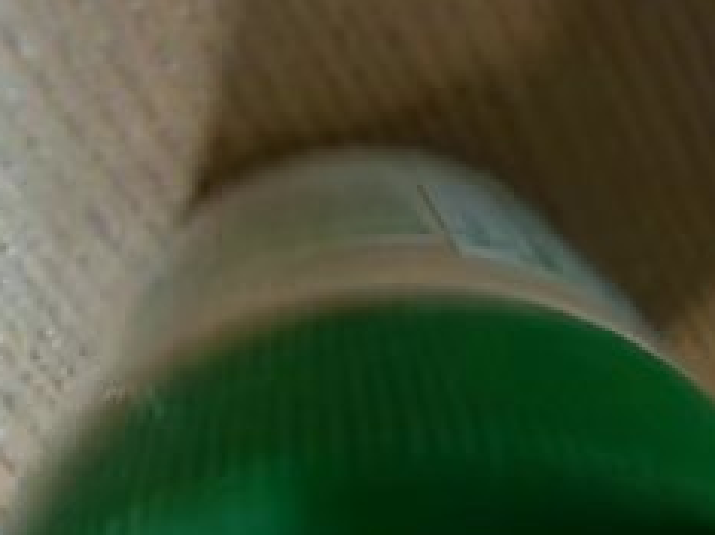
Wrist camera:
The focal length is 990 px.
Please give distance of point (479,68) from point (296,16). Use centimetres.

2.5 centimeters

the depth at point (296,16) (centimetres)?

12.3 centimeters

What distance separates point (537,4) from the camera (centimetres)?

12.8 centimeters

